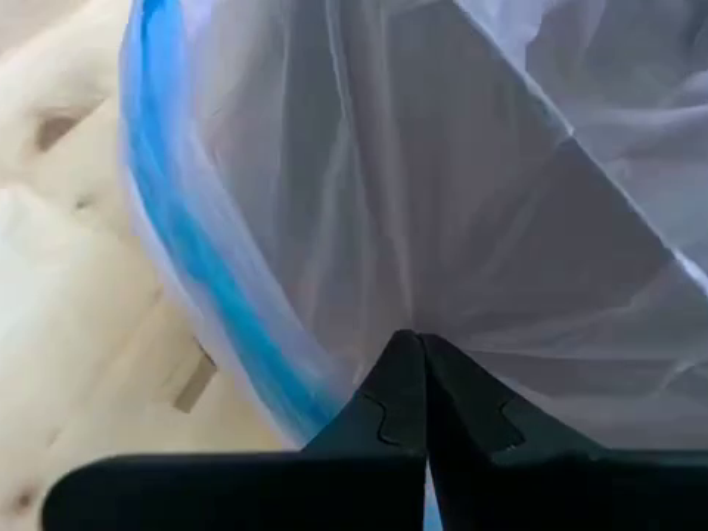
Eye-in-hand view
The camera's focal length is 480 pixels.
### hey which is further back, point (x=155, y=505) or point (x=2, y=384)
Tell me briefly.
Point (x=2, y=384) is further.

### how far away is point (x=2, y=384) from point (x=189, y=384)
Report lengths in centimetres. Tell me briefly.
Just about 7.8 centimetres.

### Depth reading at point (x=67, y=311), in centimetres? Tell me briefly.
The depth is 23.3 centimetres.

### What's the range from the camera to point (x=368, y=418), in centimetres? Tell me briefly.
6.5 centimetres from the camera.

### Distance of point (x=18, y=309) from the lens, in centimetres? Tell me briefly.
Depth: 22.4 centimetres.

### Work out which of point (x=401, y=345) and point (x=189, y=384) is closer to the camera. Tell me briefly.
Point (x=401, y=345) sits closer.

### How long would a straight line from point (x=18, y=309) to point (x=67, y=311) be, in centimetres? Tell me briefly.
Roughly 1.9 centimetres in a straight line.

